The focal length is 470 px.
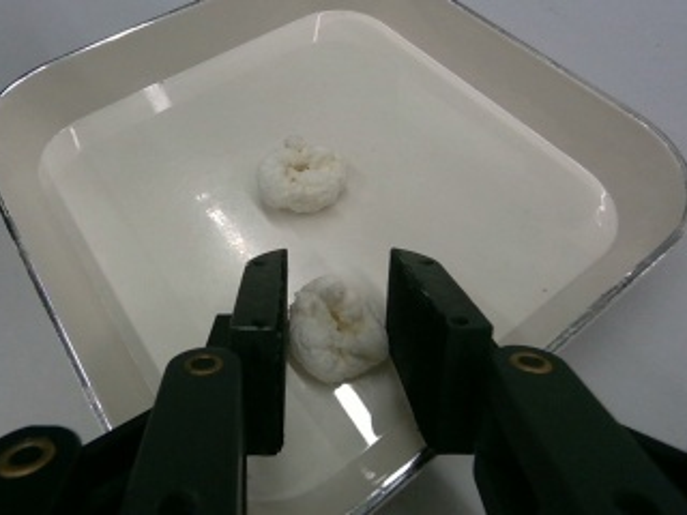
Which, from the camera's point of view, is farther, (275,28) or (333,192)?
(275,28)

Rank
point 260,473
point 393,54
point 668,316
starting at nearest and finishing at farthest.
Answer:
point 260,473 < point 668,316 < point 393,54

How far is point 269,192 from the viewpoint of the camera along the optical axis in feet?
0.402

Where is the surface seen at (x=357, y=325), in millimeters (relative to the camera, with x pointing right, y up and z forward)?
(3, -15, 105)

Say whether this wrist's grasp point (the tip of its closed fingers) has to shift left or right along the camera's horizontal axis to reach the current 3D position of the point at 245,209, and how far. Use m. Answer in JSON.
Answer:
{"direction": "left", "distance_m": 0.026}

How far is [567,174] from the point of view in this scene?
142 millimetres

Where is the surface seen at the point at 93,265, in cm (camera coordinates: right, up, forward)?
(-6.7, -0.2, 11.8)

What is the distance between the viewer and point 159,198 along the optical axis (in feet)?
0.428

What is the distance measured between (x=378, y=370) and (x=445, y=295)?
3.8 cm

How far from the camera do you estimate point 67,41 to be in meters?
0.170

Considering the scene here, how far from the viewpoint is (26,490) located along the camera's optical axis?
0.045 meters

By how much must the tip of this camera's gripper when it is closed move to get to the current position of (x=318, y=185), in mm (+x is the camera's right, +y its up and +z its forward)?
(-5, 25, 9)

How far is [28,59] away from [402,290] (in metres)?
0.171

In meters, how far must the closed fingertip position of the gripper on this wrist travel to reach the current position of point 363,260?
0.013

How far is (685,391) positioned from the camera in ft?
0.370

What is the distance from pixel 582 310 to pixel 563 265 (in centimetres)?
2.7

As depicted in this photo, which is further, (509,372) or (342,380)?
(342,380)

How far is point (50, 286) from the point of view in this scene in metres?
0.100

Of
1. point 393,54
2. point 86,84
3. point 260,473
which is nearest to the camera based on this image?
point 260,473

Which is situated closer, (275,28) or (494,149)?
(494,149)

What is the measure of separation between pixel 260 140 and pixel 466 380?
10.2 cm

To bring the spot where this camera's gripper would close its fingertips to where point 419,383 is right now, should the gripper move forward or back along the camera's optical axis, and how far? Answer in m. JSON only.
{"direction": "back", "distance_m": 0.033}

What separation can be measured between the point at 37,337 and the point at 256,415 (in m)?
0.075

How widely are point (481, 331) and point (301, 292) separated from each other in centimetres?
4.8

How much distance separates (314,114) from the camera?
0.496 ft

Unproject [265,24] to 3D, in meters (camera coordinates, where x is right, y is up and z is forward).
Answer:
(-0.029, 0.087, 0.171)

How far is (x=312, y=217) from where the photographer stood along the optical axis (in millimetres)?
129
